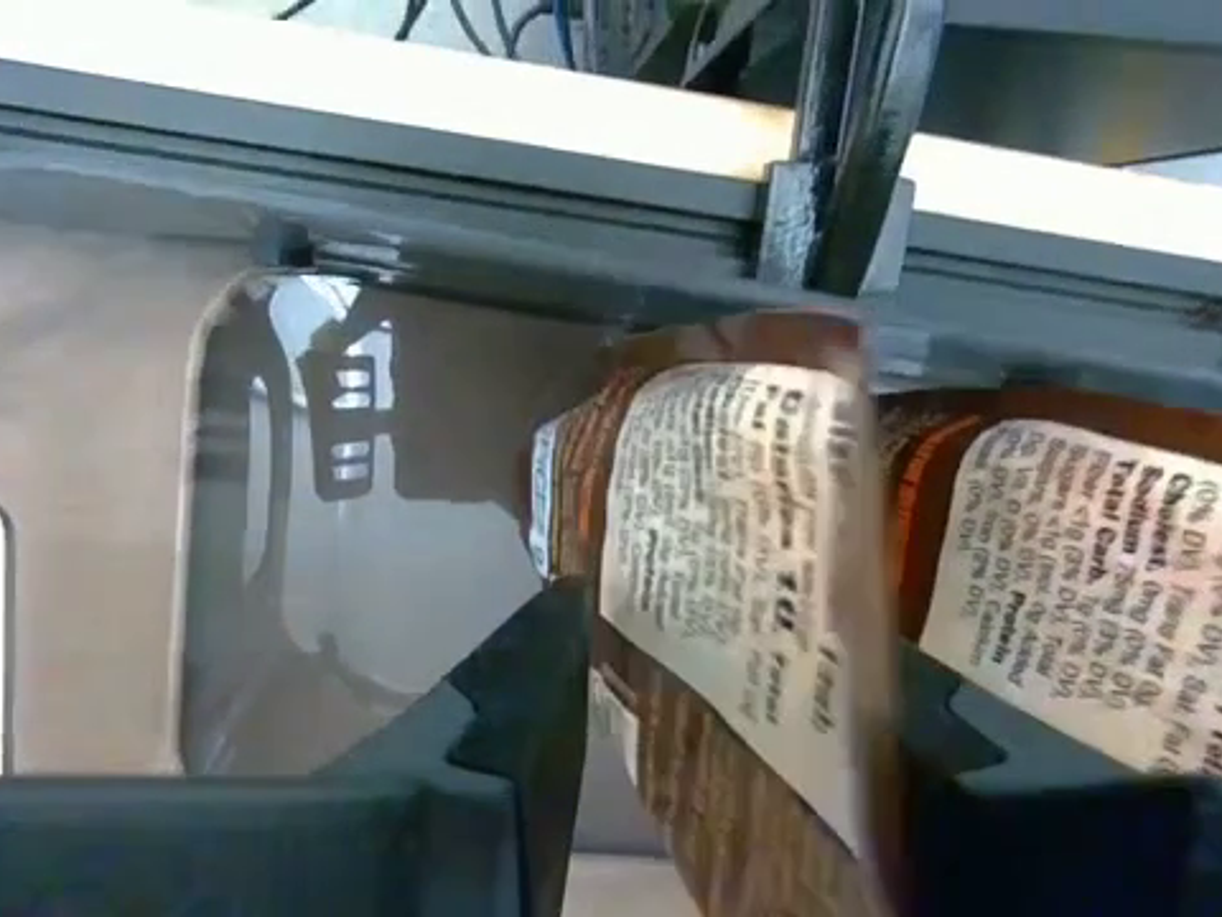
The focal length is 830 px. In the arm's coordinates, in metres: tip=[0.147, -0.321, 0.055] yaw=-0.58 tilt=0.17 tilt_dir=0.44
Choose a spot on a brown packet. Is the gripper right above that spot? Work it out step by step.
Brown packet: pixel (703, 485)
Spot straight below the gripper: (674, 603)
Gap right in the picture ≈ -0.001 m
Gap up in the picture ≈ 0.021 m
Picture right, in the arm's axes = (cos(yaw), sin(yaw)) = (cos(-0.58), sin(-0.58)) = (0.836, -0.548)
Picture up, in the arm's axes = (-sin(yaw), cos(yaw)) = (0.548, 0.836)
Move = gap right × picture right + gap up × picture up = -0.001 × (0.836, -0.548) + 0.021 × (0.548, 0.836) = (0.011, 0.018) m
Goal = tip + move = (0.147, -0.321) + (0.011, 0.018) = (0.158, -0.303) m
Distance to move = √(0.011² + 0.018²) = 0.021 m
Lined up (within 0.02 m)? 0.021 ≥ 0.02, so no
